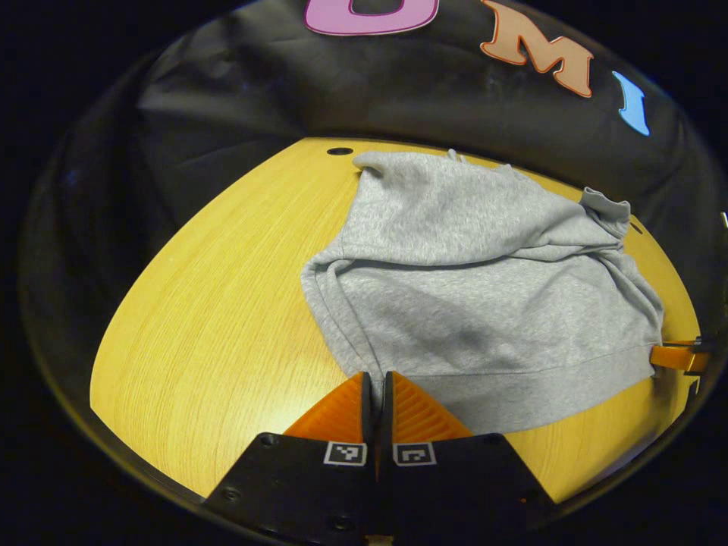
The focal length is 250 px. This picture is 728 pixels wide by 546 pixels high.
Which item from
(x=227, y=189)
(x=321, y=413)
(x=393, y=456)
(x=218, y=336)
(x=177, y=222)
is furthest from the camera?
(x=177, y=222)

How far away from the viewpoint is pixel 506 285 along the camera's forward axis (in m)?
0.189

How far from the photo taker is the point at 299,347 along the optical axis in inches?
6.44

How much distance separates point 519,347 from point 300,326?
0.166 m

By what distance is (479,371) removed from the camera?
14.1cm

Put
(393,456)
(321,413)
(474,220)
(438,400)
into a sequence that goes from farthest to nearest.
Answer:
1. (474,220)
2. (438,400)
3. (321,413)
4. (393,456)

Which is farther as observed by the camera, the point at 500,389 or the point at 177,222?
the point at 177,222

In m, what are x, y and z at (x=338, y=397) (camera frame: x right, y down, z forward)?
(-0.014, 0.072, 0.108)

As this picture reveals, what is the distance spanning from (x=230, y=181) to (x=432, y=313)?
647 millimetres

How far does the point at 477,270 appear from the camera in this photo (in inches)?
8.00

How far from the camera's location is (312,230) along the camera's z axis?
25.5 cm

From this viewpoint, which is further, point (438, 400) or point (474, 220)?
point (474, 220)

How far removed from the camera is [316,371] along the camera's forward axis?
0.151 m

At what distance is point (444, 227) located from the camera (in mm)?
212

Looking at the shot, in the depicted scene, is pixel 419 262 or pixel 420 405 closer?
pixel 420 405

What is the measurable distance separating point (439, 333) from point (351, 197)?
228 mm

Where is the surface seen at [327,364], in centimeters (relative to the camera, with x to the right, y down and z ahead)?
(-2.6, 7.1, 15.5)

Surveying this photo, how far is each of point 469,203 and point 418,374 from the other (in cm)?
18.2

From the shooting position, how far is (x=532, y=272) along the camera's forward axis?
199mm

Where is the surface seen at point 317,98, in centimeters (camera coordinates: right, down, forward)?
(-11.3, -44.0, 40.2)

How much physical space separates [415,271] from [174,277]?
0.257 m

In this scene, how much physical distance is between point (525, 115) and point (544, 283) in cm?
49.0

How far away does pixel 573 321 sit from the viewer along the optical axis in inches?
6.00
